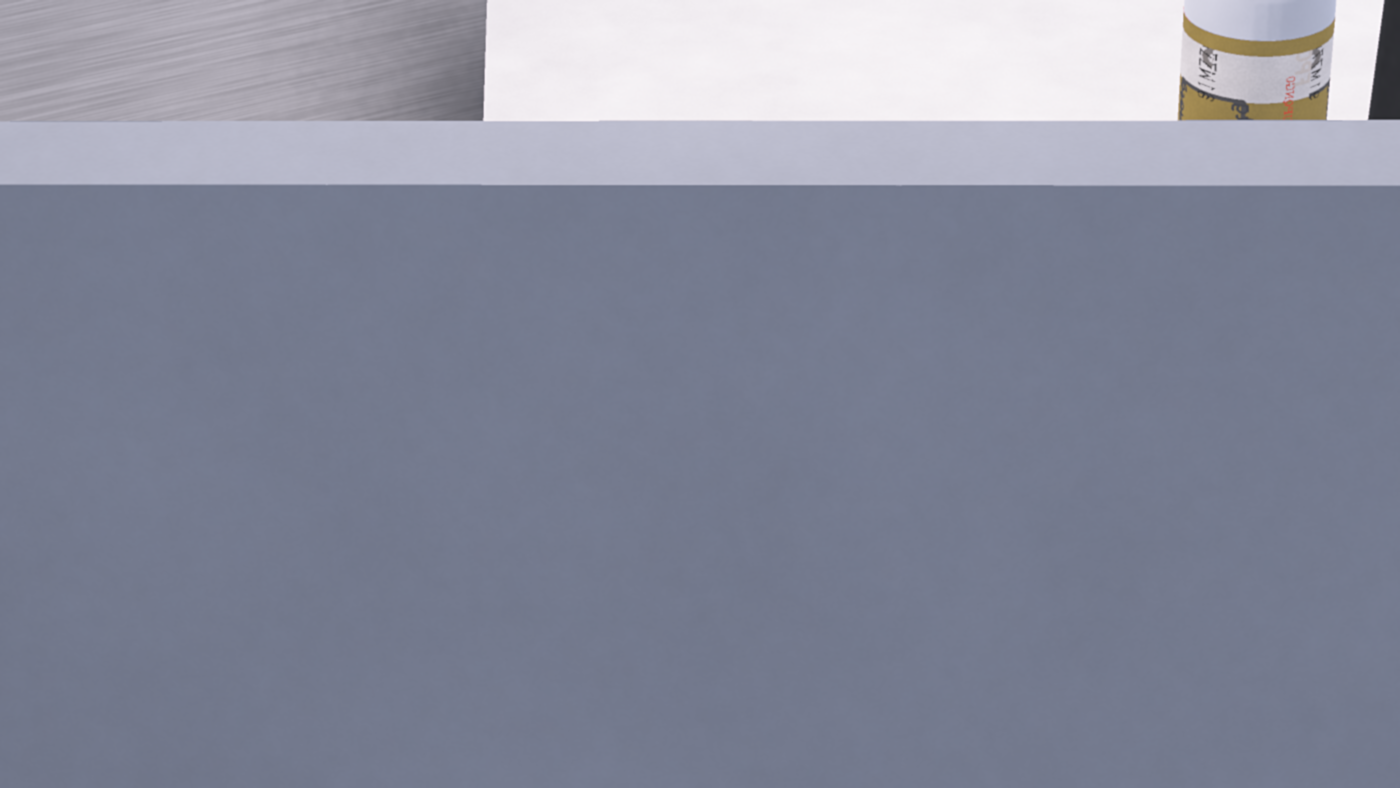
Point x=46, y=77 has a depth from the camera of 30.5 inches.
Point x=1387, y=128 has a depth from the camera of 15.4 inches.
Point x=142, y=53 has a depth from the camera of 30.9 inches.
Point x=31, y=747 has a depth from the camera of 17.3 inches.
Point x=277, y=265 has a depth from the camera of 15.5 inches.
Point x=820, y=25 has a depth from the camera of 45.6 inches.
